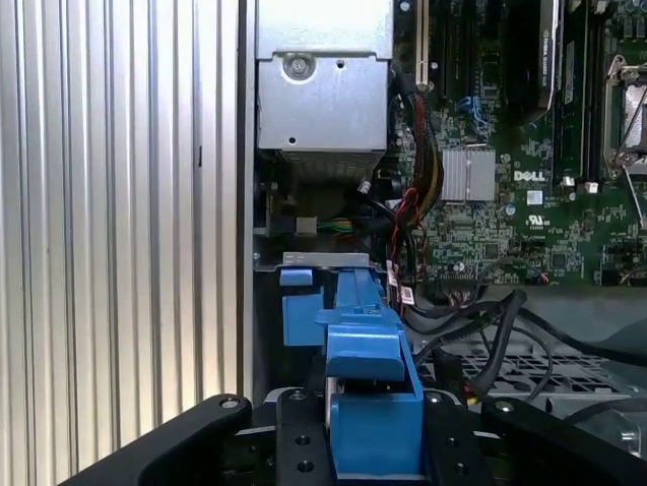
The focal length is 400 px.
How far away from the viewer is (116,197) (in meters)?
0.356

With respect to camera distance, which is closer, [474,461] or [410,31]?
[474,461]

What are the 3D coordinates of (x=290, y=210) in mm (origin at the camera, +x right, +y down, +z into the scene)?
(-20, -19, 244)

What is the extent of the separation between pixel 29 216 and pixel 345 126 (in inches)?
12.59

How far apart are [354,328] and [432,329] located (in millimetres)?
265

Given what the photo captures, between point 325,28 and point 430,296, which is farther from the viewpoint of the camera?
point 430,296

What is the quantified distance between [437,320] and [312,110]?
0.230m

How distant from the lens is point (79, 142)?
13.99 inches

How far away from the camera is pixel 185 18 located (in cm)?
35.8

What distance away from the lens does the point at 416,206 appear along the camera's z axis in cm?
28.0

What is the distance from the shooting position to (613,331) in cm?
35.2

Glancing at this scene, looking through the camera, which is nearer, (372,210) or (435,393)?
(435,393)

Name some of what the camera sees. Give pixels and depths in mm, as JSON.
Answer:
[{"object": "carrier", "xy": [370, 401], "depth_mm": 96}]

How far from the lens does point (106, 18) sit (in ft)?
1.168

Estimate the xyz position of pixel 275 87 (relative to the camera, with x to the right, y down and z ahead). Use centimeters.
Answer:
(-2.3, -7.4, 19.4)

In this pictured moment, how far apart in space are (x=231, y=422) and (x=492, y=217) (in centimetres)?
30.0

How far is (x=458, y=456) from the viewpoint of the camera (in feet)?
0.270

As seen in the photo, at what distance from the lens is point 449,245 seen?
34.0 cm
